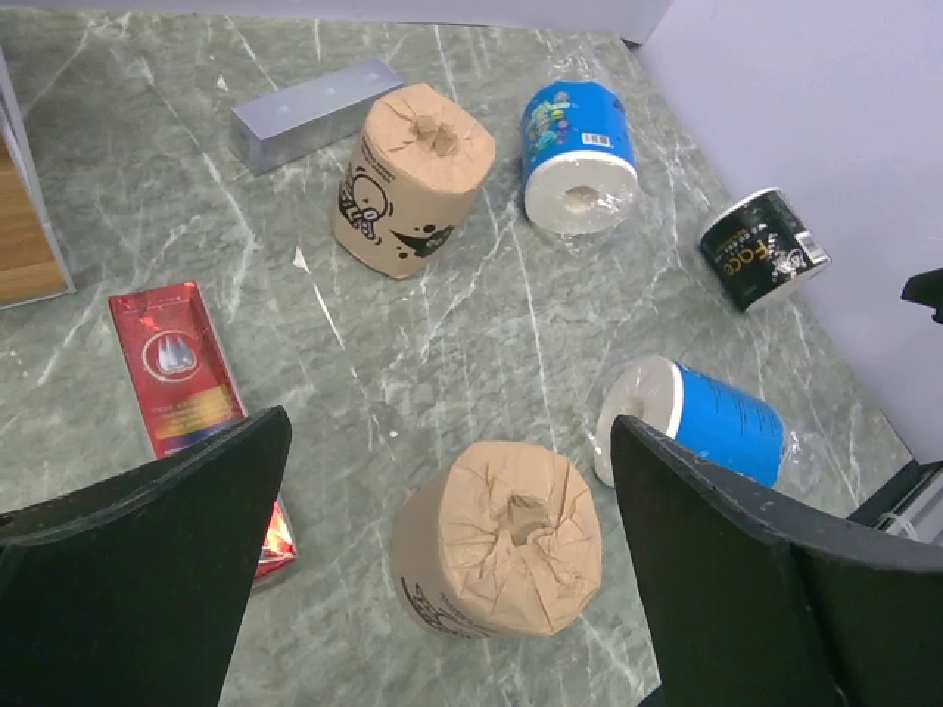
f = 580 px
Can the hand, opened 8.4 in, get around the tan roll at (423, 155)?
yes

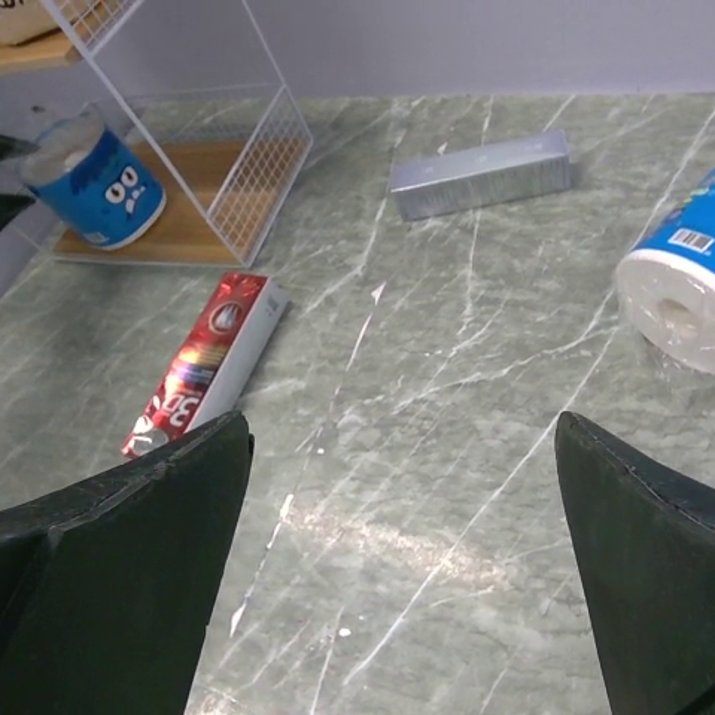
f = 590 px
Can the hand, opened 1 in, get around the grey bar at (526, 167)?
no

